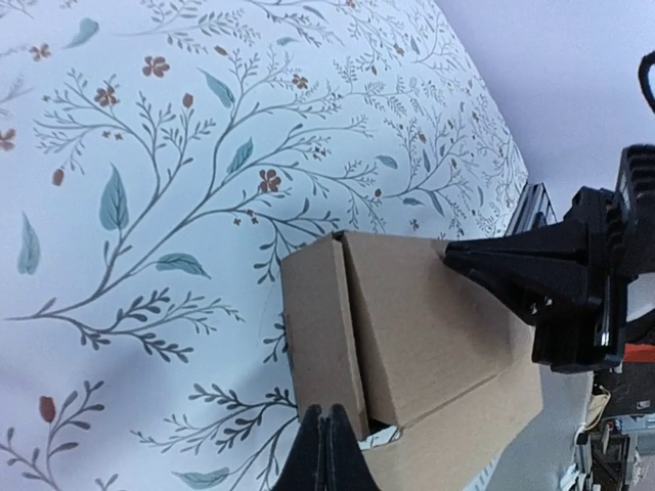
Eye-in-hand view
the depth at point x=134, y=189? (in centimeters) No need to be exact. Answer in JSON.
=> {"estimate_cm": 15}
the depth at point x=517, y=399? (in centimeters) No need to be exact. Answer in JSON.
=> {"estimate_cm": 20}
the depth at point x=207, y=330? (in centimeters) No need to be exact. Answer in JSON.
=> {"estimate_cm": 16}
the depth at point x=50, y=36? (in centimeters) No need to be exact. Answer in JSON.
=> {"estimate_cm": 13}
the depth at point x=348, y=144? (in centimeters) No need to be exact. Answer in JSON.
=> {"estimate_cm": 25}
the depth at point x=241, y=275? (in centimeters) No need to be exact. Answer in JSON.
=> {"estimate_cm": 17}
